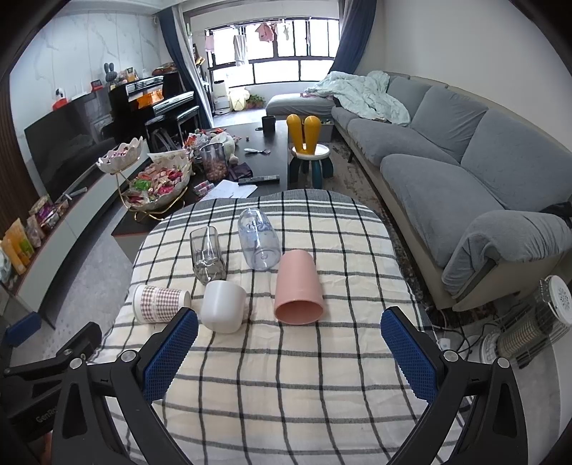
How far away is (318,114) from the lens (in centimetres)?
211.1

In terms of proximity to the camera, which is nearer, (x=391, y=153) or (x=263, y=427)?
(x=263, y=427)

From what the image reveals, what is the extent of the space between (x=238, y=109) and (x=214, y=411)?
4.890 meters

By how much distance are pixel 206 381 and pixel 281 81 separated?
499.7 cm

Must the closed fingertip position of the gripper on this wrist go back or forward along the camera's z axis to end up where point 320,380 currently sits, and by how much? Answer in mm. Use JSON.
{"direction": "forward", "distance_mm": 141}

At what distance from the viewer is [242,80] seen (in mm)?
3607

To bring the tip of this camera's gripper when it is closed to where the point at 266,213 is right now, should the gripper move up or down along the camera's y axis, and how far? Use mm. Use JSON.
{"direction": "up", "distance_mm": 115}

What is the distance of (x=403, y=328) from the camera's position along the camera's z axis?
0.082 m

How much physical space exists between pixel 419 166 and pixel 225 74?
179.90 inches

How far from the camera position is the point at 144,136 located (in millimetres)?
1822

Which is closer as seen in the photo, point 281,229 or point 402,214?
point 281,229

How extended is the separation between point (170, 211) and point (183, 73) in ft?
10.237

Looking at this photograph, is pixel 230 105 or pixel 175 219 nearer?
pixel 175 219

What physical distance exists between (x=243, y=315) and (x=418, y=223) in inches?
28.81

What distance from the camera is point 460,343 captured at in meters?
0.645

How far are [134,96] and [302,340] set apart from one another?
282.8cm

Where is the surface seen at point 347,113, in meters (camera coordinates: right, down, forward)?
(0.520, -1.177, 1.661)

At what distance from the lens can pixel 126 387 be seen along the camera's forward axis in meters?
0.045

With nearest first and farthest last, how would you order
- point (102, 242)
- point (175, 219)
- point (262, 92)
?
point (175, 219), point (102, 242), point (262, 92)

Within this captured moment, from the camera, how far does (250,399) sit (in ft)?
0.826

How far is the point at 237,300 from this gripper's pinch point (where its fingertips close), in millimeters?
208

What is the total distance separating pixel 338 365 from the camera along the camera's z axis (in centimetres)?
28.4

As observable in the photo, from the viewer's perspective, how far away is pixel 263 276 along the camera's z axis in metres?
0.406

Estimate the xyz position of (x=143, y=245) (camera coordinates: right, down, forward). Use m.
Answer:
(-0.373, 0.000, 0.476)

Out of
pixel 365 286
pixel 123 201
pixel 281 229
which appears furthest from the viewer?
pixel 123 201

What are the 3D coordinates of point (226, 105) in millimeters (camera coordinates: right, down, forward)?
(-1334, -2959, 3842)

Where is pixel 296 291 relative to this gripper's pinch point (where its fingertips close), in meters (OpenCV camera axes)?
(0.009, 0.027, 0.170)
